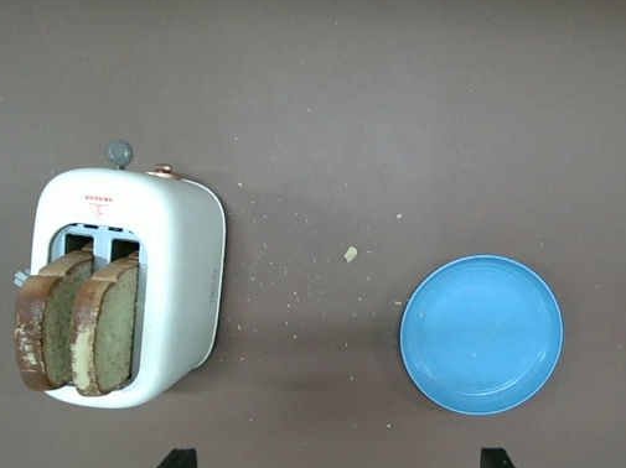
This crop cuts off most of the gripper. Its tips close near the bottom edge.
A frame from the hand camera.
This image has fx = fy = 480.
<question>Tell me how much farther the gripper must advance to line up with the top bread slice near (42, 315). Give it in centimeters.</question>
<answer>20.1 cm</answer>
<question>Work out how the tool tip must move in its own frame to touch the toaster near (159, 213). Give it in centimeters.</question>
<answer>Left by 17.9 cm; up by 9.6 cm; forward by 27.2 cm</answer>
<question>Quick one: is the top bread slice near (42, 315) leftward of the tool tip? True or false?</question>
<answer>True</answer>
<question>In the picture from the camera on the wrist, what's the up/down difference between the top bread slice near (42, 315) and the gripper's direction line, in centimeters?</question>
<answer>Up by 1.6 cm</answer>
